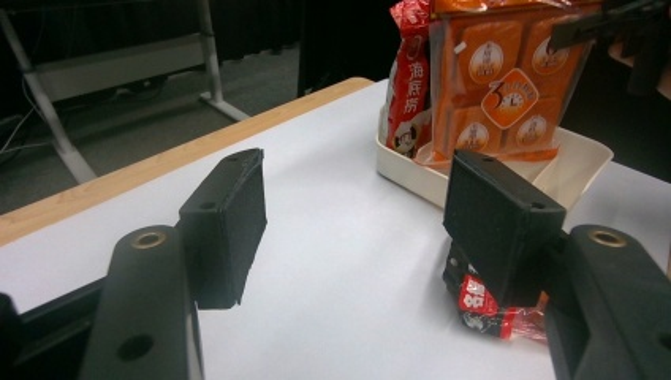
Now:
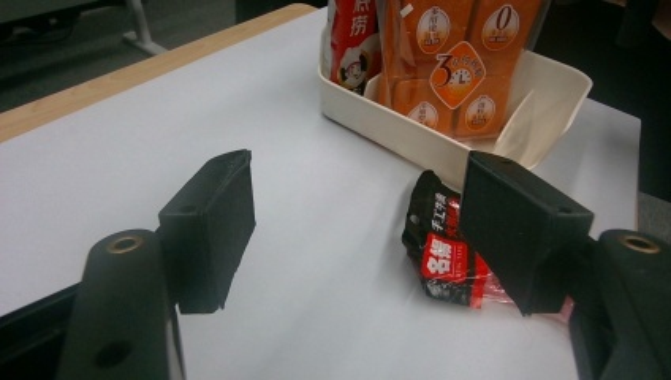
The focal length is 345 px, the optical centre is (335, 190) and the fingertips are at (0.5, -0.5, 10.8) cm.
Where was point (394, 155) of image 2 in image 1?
[438, 209]
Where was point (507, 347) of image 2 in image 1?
[534, 376]
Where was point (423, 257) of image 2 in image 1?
[460, 293]
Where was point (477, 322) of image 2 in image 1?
[506, 351]
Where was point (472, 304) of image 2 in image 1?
[502, 335]
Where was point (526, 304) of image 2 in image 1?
[502, 298]
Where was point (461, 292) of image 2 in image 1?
[493, 325]
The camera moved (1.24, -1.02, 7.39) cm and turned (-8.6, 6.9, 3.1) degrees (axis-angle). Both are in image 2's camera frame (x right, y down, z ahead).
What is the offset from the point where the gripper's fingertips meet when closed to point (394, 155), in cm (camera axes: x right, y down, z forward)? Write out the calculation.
In image 1: (438, 209)
Lens distortion: small
Without the rotation = (438, 209) rotated by (8.6, -6.9, -3.1) degrees = (394, 153)
Parallax in y = 153 - 155 = -2 px, too small to triangulate
Depth by eye ~ 35.3 cm
Right of the camera = (x - centre x) * depth / focal length = (394 - 335) * 35.3 / 345 = 6.0 cm
Down from the camera = (y - centre y) * depth / focal length = (155 - 190) * 35.3 / 345 = -3.6 cm
Offset = (right, down, depth) - fingertips = (6.0, -3.6, 35.3) - (0.5, -0.5, 10.8) = (5.5, -3.1, 24.5) cm
Would closing now pinch that exact spot? no
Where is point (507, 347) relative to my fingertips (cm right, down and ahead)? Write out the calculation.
In image 1: (534, 376)
Lens distortion: small
Without the rotation = (534, 376) rotated by (8.6, -6.9, -3.1) degrees = (479, 297)
Parallax in y = 297 - 347 = -50 px
Pixels from centre = 297 - 190 = 107 px
Depth = (focal length * move down - pixels from centre * move ahead) / parallax = (345 * (-1.02) - 107 * 7.39) / (-50) = (-351.9 - 790.73) / (-50) = -1142.63 / (-50) = 22.9 cm
Right of the camera ~ 11.6 cm
Down from the camera ~ 10.5 cm
Offset = (right, down, depth) - fingertips = (11.6, 10.5, 22.9) - (0.5, -0.5, 10.8) = (11.1, 11.0, 12.1) cm
Would closing now pinch that exact spot? no
